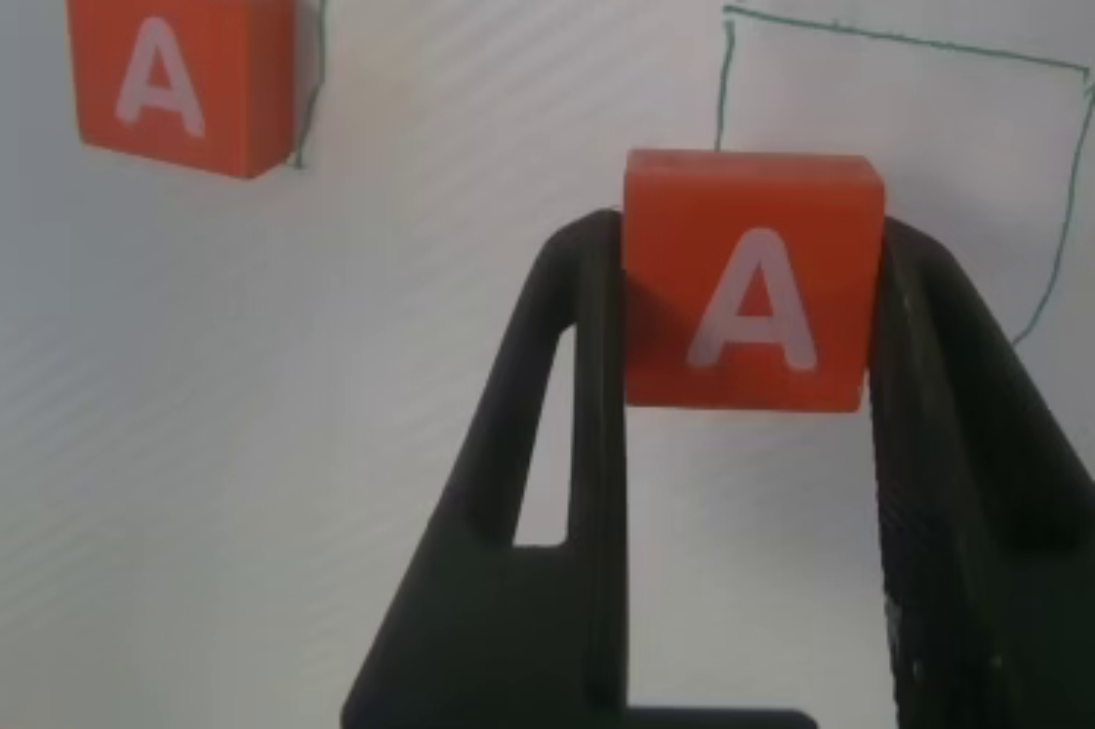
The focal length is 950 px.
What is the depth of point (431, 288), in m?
0.174
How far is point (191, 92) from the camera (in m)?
0.149
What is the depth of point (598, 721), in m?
0.063
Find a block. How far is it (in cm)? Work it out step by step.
Pixel: (748, 223)
Endpoints: (747, 409), (755, 154)
Span in the image = sqrt((755 - 747)^2 + (409 - 154)^2) = 255 px
Actual span: about 3.1 cm
Distance from the camera = focal length * actual span / span in the image = 950 * 3.1 / 255 = 11.5 cm
